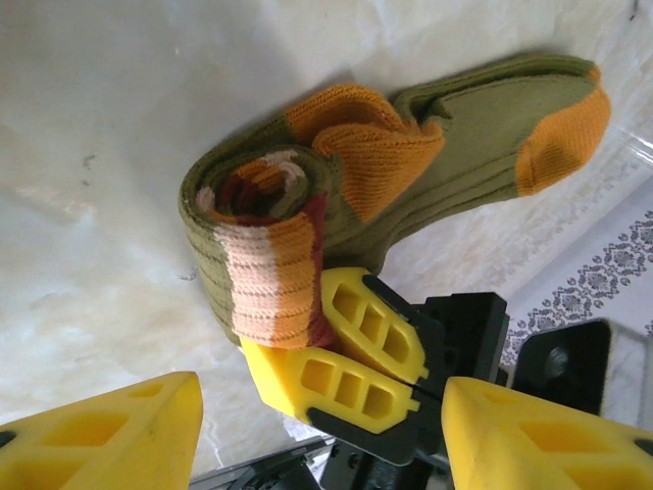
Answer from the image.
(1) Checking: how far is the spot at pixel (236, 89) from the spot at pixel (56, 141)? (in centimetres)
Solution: 4.1
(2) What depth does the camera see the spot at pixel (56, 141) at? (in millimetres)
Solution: 82
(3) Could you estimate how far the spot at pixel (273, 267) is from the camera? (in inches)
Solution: 3.9
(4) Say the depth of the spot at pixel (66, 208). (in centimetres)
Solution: 9.4
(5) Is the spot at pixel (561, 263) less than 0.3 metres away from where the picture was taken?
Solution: No
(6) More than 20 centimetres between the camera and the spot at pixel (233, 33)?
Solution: No
